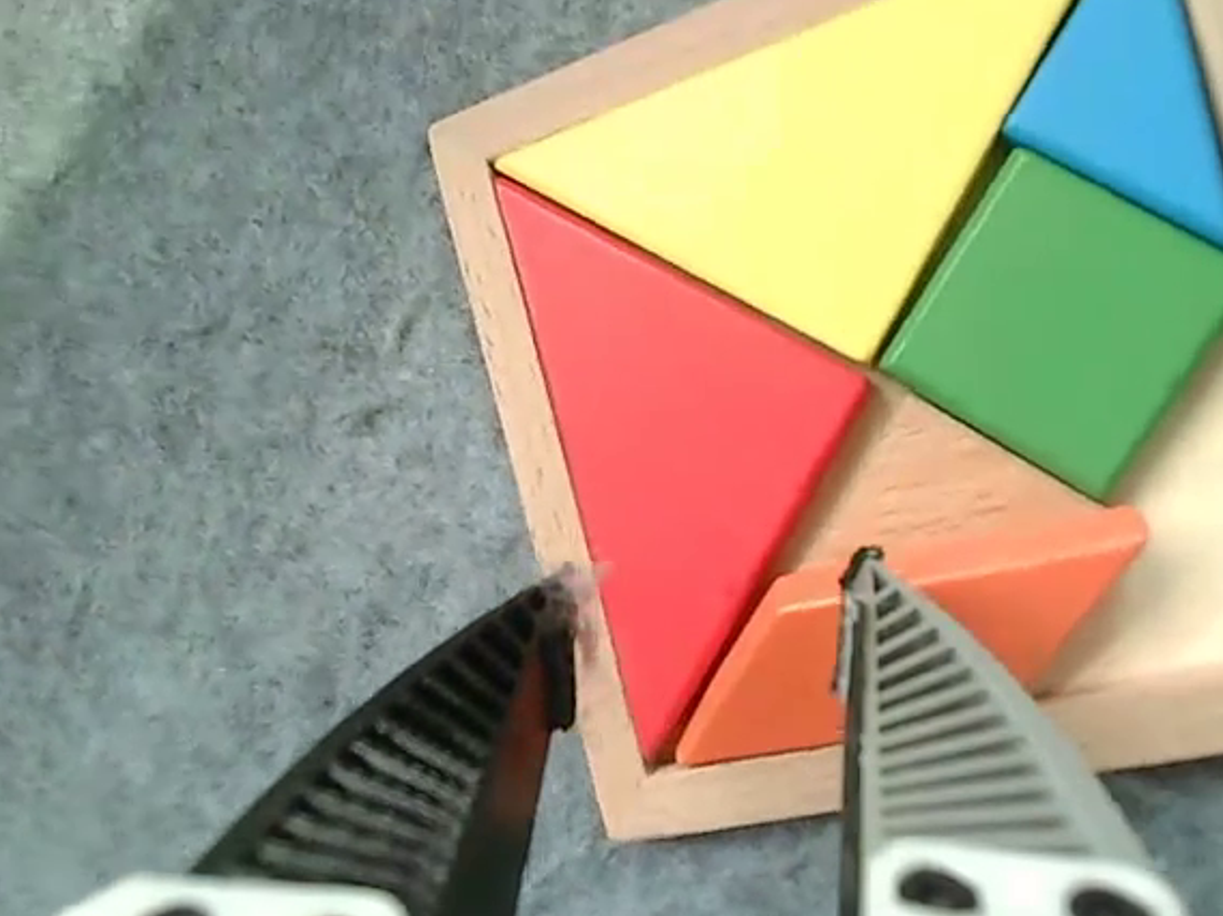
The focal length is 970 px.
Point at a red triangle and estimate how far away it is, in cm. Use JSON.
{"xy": [684, 437], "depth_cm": 15.1}
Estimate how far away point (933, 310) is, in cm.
13.8
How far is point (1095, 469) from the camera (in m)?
0.13
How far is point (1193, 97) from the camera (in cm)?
12.9
